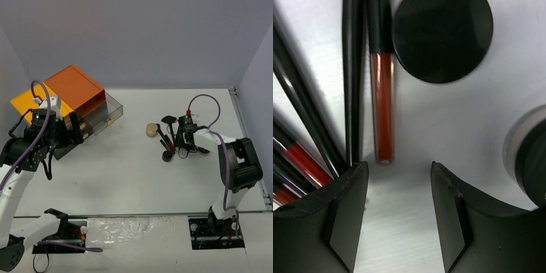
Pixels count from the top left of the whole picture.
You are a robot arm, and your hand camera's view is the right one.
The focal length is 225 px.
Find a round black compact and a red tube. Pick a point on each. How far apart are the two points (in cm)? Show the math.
Round black compact: at (443, 37), depth ≈ 9.8 cm
Red tube: at (383, 103), depth ≈ 13.0 cm
Gap across the image ≈ 3.7 cm
Depth gap = 13.0 - 9.8 = 3.2 cm
Straight-line distance = √(gap across the image² + depth gap²) = √(3.7² + 3.2²) = 4.9 cm
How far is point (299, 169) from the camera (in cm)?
14.3
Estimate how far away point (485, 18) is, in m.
0.095
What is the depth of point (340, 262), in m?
0.085
